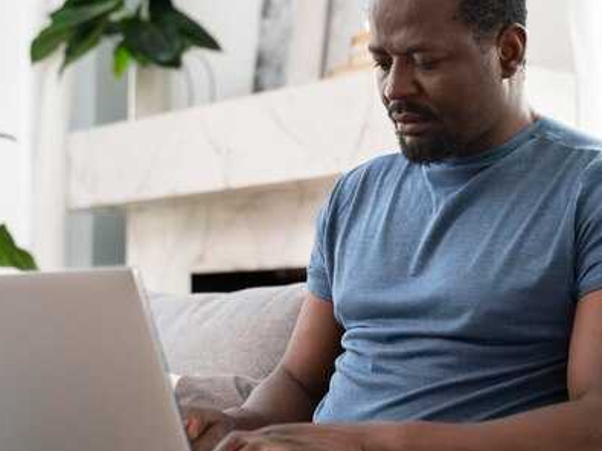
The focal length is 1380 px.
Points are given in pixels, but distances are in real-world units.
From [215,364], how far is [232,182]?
164 cm

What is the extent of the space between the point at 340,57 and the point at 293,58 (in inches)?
6.7

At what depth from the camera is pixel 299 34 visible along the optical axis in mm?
3930

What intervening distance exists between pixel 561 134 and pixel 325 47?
88.0 inches

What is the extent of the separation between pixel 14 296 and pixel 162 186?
2.76 metres

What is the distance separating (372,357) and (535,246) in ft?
0.84

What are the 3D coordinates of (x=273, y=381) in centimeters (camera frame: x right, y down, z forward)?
(-4, 20, 181)

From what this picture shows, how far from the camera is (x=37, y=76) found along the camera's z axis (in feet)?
14.3

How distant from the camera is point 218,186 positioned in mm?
3843

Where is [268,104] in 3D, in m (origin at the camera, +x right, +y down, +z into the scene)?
(-0.08, -0.32, 3.68)

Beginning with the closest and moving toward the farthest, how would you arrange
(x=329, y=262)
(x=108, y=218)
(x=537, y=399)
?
1. (x=537, y=399)
2. (x=329, y=262)
3. (x=108, y=218)

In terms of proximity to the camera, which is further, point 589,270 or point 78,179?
point 78,179

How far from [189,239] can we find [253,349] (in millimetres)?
2231

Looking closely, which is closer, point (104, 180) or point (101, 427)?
point (101, 427)

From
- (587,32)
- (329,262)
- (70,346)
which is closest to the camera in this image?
(70,346)

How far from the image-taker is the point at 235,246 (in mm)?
4220

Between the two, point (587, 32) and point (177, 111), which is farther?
point (177, 111)

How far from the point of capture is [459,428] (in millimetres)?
1363

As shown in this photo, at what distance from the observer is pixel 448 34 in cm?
165

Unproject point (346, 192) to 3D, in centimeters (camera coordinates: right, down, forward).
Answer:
(6, -4, 186)

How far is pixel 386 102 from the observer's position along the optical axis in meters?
1.70

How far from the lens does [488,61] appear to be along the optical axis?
1.67 m

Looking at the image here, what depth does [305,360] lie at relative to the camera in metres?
1.84
